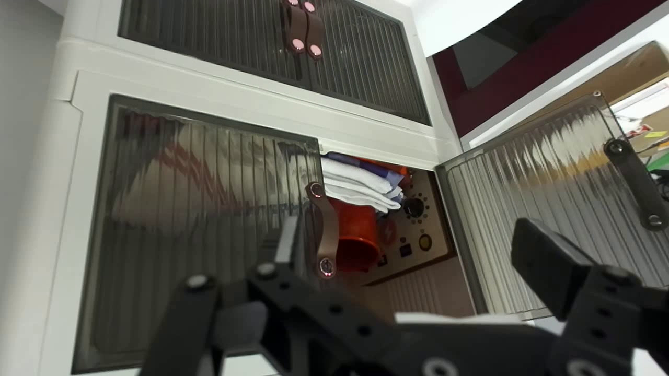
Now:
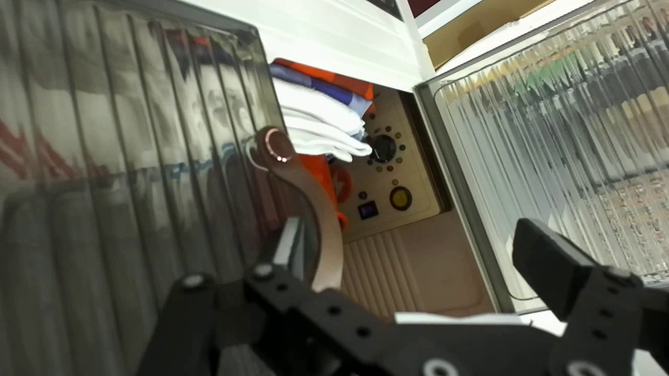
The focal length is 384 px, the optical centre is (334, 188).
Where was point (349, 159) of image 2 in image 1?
[385, 211]
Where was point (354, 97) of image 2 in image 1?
[390, 173]
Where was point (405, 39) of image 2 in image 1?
[430, 137]
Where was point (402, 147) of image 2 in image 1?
[427, 207]
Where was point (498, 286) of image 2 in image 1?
[482, 305]
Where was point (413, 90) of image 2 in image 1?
[433, 169]
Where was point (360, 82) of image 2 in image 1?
[392, 164]
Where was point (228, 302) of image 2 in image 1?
on the gripper
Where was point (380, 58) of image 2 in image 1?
[404, 151]
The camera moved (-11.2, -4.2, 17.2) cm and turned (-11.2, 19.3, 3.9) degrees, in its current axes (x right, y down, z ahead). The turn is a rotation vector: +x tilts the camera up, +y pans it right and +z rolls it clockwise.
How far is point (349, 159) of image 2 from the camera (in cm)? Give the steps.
Match in image 1: (385, 211)
Lens distortion: small
Without the rotation = (385, 211) rotated by (11.2, -19.3, -3.9) degrees = (253, 136)
Shift in x = 253 − 349 = -96 px
Pixels from centre = 253 − 334 = -81 px
Depth = (focal length × move right − pixels from centre × move ahead) ÷ shift = (384 × (-11.2) − (-81) × 17.2) ÷ (-96) = (-4300.8 − (-1393.2)) ÷ (-96) = -2907.6 ÷ (-96) = 30.3 cm
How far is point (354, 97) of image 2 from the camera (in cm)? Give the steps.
Match in image 1: (390, 173)
Lens distortion: small
Without the rotation = (390, 173) rotated by (11.2, -19.3, -3.9) degrees = (255, 96)
Shift in x = 255 − 354 = -99 px
Pixels from centre = 255 − 334 = -79 px
Depth = (focal length × move right − pixels from centre × move ahead) ÷ shift = (384 × (-11.2) − (-79) × 17.2) ÷ (-99) = (-4300.8 − (-1358.8)) ÷ (-99) = -2942 ÷ (-99) = 29.7 cm
